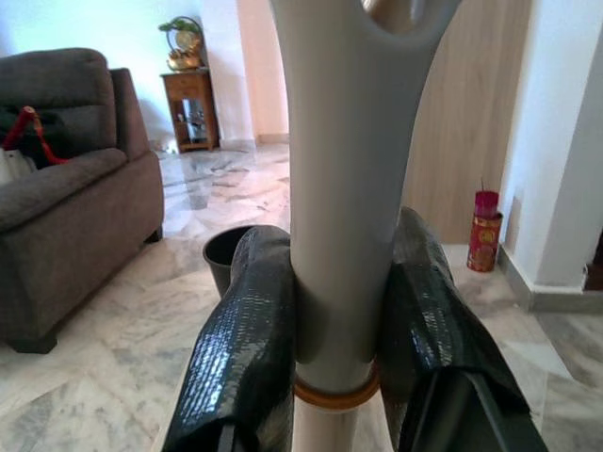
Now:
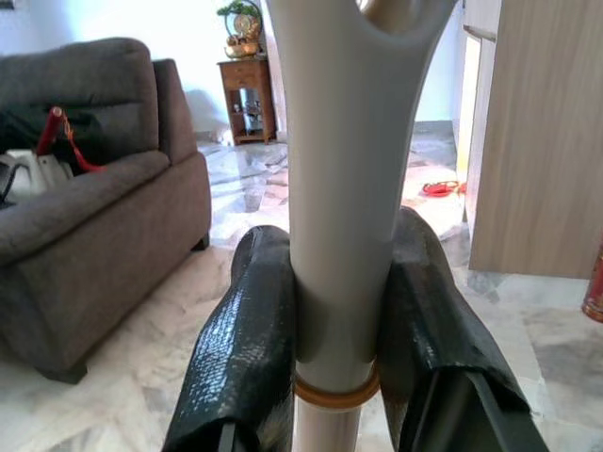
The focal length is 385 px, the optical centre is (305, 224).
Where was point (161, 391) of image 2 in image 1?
[130, 350]
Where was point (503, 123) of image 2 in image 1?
hidden
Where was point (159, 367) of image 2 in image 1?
[126, 333]
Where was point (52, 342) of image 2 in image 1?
[29, 309]
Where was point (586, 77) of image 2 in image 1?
[454, 88]
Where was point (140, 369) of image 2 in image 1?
[108, 337]
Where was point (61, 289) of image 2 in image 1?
[38, 261]
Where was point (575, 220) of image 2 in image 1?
[459, 197]
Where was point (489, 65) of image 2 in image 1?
hidden
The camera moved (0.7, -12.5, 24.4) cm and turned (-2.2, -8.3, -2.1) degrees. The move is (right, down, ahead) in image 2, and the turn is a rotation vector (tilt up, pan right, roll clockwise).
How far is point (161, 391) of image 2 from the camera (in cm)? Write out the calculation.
In image 1: (130, 350)
Lens distortion: small
With the camera's turn undone = (130, 350) rotated by (2.2, 8.3, 2.1) degrees = (191, 323)
Disparity in y = 323 - 391 = -68 px
Pixels from centre = 323 - 224 = 99 px
Depth = (focal length * move down - pixels from centre * move ahead) / disparity = (385 * (-12.5) - 99 * 24.4) / (-68) = (-4812.5 - 2415.6) / (-68) = -7228.1 / (-68) = 106.3 cm
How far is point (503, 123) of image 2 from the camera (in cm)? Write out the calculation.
In image 1: hidden, so can't triangulate
Estimated depth: about 107.1 cm
